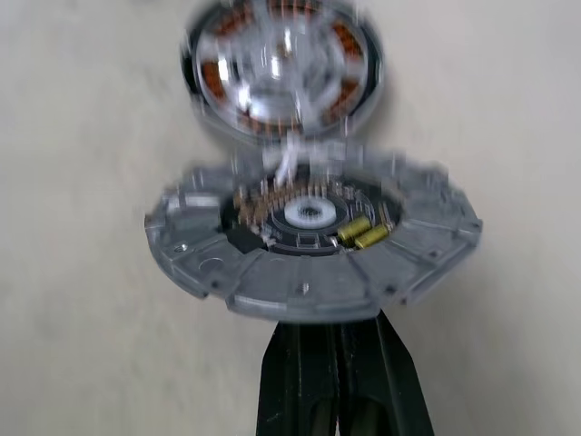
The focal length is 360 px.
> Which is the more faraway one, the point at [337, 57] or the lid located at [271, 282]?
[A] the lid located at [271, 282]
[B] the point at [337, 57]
B
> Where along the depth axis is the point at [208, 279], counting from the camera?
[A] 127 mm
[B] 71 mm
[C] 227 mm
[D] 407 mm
B
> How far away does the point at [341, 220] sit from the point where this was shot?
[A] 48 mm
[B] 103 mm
B
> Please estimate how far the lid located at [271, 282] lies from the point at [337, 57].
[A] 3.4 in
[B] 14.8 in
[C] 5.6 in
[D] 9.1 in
C
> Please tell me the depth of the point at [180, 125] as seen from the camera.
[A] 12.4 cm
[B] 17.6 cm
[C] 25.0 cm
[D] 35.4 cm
B
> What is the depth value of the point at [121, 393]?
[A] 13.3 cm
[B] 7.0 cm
A
